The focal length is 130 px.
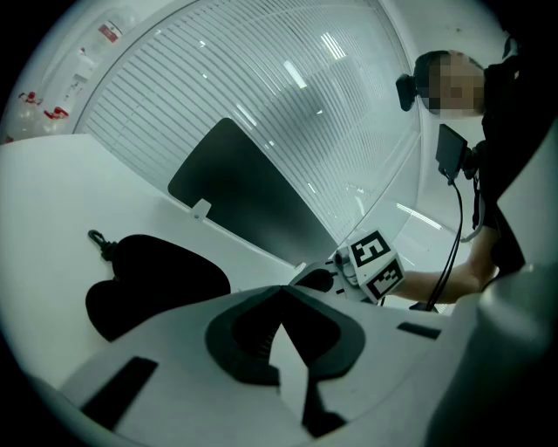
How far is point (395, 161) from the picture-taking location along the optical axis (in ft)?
2.294

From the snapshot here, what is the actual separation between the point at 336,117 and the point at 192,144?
498 millimetres

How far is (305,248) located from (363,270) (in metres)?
0.449

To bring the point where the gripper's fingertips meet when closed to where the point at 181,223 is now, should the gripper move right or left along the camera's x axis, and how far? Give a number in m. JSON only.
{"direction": "left", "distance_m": 0.224}

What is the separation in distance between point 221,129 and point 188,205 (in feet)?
0.651

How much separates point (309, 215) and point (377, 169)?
553 mm

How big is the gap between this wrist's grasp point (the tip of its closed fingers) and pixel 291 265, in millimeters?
529

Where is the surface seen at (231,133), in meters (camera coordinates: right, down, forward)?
(-0.112, -0.209, 0.258)

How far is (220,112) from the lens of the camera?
9.76 inches

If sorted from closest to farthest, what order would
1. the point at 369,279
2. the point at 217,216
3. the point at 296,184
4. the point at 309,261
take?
the point at 369,279
the point at 217,216
the point at 296,184
the point at 309,261

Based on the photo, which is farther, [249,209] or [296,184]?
[296,184]

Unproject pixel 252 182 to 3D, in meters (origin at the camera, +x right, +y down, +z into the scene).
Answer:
(-0.075, -0.113, 0.342)

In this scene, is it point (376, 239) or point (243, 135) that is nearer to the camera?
point (376, 239)

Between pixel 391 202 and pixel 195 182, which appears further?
pixel 391 202

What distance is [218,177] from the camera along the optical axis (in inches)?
11.67

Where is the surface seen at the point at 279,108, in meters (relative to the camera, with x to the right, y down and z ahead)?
(-0.002, -0.337, 0.313)

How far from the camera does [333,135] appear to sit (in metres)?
0.430

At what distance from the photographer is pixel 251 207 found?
14.94 inches

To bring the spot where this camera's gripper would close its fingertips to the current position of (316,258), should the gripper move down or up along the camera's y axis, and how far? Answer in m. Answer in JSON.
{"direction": "down", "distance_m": 0.136}

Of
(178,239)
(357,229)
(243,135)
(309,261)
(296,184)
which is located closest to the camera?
(178,239)

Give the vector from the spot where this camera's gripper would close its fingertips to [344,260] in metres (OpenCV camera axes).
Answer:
(0.096, 0.006, 0.085)

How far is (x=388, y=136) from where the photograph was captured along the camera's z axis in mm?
564

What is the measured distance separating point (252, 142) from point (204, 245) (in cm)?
26.8

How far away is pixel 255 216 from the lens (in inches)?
15.77

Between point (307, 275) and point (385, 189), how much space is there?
36.74 inches

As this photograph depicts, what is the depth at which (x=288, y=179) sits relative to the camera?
1.481 feet

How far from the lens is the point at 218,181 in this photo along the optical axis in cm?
30.1
